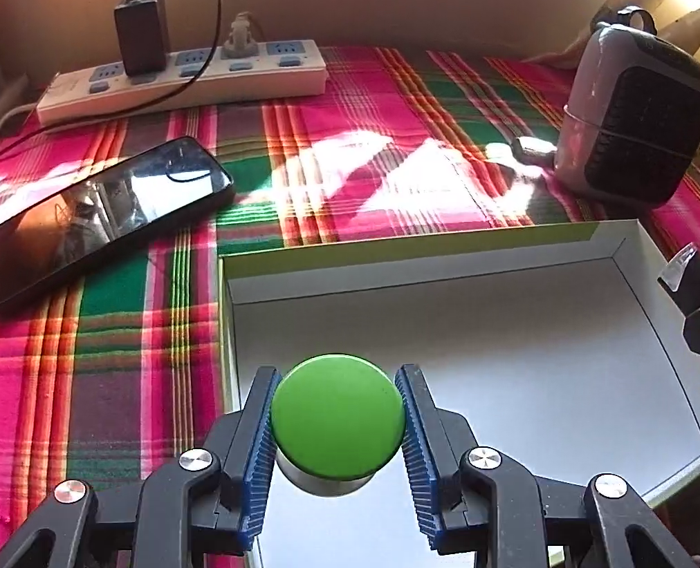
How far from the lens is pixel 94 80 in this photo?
0.291 metres

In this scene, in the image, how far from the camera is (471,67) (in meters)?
0.414

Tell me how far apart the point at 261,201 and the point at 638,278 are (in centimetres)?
23.6

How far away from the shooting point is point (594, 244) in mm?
225

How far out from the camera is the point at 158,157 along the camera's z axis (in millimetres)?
248

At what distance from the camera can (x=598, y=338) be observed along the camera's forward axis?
204 millimetres

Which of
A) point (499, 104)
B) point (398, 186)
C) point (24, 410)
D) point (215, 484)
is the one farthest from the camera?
point (499, 104)

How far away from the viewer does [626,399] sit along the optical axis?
18.3cm

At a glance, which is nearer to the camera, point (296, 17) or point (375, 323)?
point (375, 323)

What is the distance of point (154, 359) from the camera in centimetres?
17.7

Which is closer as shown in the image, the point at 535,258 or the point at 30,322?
the point at 30,322

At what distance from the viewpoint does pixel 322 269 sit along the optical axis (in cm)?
19.1

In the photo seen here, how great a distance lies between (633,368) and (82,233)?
31.4 centimetres

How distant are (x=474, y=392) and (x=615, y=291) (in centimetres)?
12.4

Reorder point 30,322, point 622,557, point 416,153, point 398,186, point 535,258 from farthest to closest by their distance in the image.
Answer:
point 416,153
point 398,186
point 535,258
point 30,322
point 622,557

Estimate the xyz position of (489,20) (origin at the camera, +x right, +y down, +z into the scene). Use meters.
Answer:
(0.174, -0.320, 0.430)

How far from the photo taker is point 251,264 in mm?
178

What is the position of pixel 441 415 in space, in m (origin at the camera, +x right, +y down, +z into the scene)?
(0.022, 0.031, 0.096)

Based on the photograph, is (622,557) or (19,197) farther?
(19,197)

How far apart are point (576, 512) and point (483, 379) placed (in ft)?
0.401

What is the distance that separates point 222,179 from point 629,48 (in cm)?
26.7

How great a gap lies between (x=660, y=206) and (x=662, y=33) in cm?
30.5

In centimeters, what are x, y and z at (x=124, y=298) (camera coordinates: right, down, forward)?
(-11.3, 0.8, 19.4)
